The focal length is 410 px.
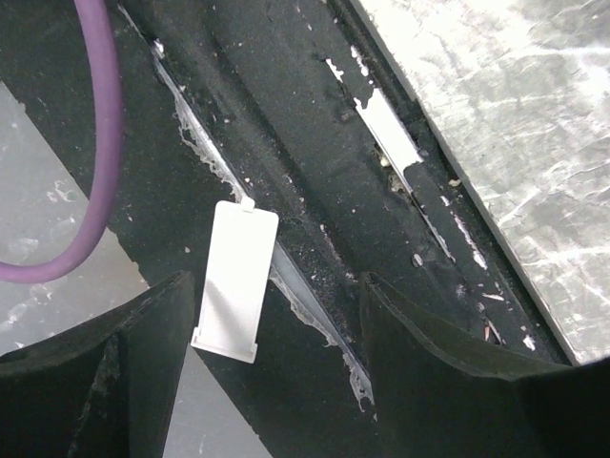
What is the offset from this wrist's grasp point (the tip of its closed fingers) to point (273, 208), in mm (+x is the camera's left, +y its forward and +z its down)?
(1, 9, -26)

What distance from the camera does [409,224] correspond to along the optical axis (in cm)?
15.5

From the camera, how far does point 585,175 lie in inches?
5.69

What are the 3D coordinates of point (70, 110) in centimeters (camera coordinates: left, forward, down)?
(9.1, 15.6, -4.6)

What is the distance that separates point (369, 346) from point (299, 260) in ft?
0.157

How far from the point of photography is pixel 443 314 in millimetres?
159

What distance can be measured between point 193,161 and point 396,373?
0.104m

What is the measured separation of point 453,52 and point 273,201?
0.082m

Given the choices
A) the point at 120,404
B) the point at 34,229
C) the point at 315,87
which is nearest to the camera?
the point at 120,404

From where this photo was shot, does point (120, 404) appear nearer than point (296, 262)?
Yes

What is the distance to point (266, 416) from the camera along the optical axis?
0.569 feet

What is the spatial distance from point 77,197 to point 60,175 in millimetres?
11

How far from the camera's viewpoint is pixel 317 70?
0.482 ft

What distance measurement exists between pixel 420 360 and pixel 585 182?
110 millimetres

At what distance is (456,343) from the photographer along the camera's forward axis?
8.3 centimetres

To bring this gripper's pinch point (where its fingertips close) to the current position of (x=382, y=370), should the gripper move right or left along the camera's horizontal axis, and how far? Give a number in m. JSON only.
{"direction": "right", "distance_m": 0.031}

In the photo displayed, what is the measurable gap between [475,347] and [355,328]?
8.8 cm

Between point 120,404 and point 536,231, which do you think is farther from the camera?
point 536,231

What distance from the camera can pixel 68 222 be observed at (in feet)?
0.545

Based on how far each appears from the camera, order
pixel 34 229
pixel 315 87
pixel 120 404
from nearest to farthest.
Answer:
pixel 120 404, pixel 315 87, pixel 34 229

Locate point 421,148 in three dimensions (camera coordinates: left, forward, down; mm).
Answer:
(-41, 149, -29)

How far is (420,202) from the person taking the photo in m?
0.152

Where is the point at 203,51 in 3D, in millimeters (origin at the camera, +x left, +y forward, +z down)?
(37, 149, -65)

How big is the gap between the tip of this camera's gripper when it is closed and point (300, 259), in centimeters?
1.7

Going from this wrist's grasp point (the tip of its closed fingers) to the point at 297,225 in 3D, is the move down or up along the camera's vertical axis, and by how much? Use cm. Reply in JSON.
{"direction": "up", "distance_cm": 1.9}

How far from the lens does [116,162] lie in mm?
118

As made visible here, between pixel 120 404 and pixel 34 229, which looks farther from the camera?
pixel 34 229
